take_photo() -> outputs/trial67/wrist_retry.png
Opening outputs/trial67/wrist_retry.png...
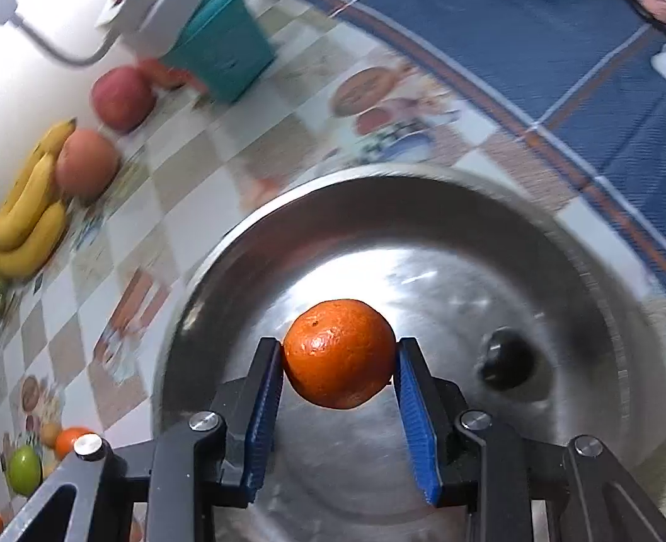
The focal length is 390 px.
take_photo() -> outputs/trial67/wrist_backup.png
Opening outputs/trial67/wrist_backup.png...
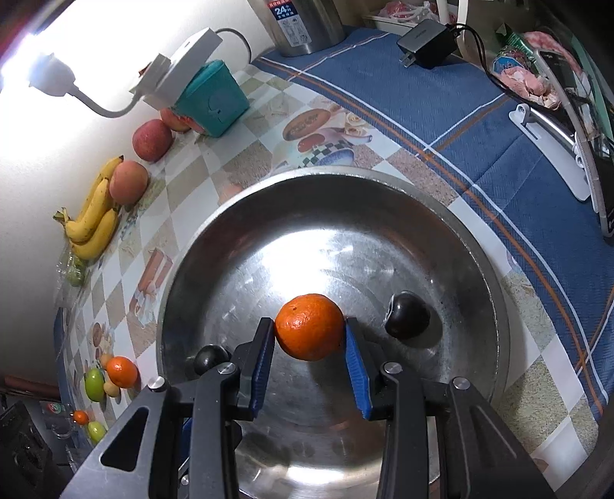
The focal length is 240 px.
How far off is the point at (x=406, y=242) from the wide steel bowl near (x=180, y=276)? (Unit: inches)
6.6 inches.

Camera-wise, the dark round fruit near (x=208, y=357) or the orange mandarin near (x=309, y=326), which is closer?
The orange mandarin.

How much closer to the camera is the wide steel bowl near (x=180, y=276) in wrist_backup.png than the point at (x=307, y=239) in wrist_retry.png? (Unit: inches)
1.7 inches.

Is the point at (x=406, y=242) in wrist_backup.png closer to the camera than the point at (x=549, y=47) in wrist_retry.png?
Yes.

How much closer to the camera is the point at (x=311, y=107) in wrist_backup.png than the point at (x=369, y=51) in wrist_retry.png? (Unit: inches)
2.0 inches.

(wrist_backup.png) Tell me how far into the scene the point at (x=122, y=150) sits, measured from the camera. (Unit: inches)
12.2 inches.

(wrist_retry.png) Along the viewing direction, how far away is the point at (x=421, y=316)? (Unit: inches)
7.3 inches.

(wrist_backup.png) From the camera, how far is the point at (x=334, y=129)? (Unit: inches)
7.5 inches.

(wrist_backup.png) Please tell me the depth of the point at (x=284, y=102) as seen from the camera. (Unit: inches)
9.2 inches.

